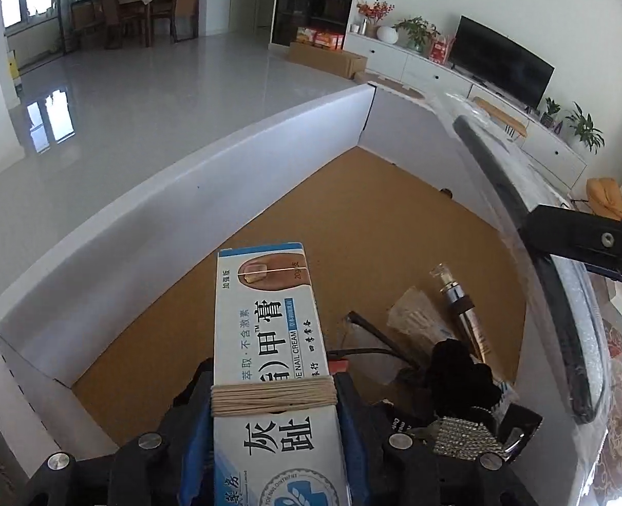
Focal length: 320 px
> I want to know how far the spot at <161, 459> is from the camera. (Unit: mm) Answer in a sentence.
In this image, the depth of the spot at <161, 459> is roughly 60 millimetres.
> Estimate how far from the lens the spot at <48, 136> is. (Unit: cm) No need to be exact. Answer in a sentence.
The camera sees the spot at <48, 136> at a depth of 136 centimetres.
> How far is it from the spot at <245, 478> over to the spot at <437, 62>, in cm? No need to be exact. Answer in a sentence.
The spot at <245, 478> and the spot at <437, 62> sit about 302 centimetres from each other.
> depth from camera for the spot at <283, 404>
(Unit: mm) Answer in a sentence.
The spot at <283, 404> has a depth from the camera of 89 millimetres.
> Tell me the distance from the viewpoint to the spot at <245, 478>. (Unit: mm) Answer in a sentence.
Seen from the camera, the spot at <245, 478> lies at a depth of 72 millimetres.
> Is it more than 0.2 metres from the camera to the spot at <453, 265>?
yes
